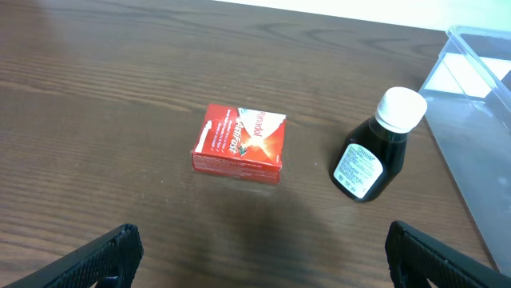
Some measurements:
The off-center distance of the red box at (239, 143) from the gripper centerline is 0.7 inches to the left.
The forward distance from the fingertips along the approach axis to the red box at (239, 143) is 6.0 inches.
Measured sideways from the fingers, the position of the white cap at (401, 109) is 4.0 inches to the right.
As shown by the wrist cam, the gripper reaches the white cap at (401, 109) in aim by moving up.
The along-axis distance from the fingertips to the white cap at (401, 109) works out to 4.0 inches.
